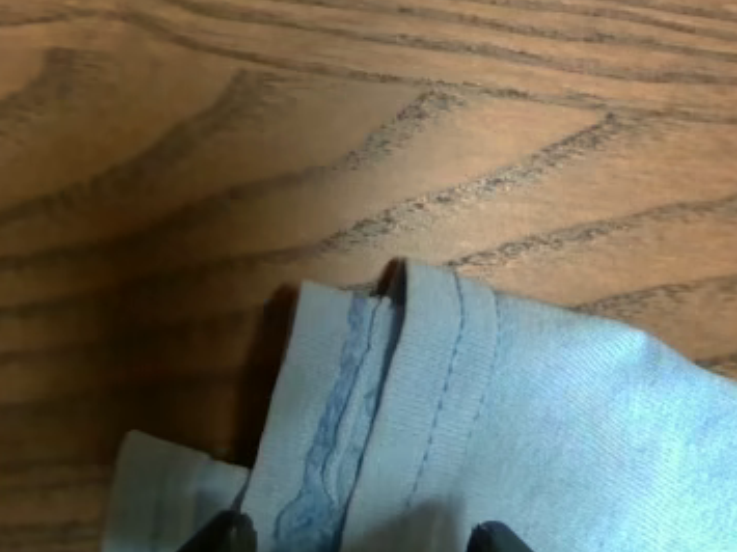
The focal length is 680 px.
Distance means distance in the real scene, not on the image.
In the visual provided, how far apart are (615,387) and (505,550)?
0.04 meters

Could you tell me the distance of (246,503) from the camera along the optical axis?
107 millimetres

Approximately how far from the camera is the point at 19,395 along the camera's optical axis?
0.361 ft

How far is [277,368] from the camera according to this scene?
0.11m

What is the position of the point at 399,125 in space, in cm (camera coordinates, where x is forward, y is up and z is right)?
(11.7, 2.6, 0.5)

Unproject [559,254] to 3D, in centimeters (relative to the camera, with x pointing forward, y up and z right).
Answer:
(12.0, 0.4, 3.4)

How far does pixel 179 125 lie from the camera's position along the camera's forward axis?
11.2 centimetres

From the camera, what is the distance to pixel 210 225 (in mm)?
113

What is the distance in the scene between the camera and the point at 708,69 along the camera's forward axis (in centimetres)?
12.2

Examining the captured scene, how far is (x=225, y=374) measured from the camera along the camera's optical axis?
4.48 inches

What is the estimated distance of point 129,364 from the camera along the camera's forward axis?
112mm

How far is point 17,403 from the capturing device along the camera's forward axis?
4.33 inches

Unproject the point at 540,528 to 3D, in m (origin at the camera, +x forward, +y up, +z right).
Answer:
(0.111, -0.042, 0.029)

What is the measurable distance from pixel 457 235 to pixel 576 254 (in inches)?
0.85

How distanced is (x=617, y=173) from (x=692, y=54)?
25 mm

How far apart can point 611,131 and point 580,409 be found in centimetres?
4.9

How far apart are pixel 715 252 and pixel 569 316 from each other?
3.4cm

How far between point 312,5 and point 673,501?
103mm
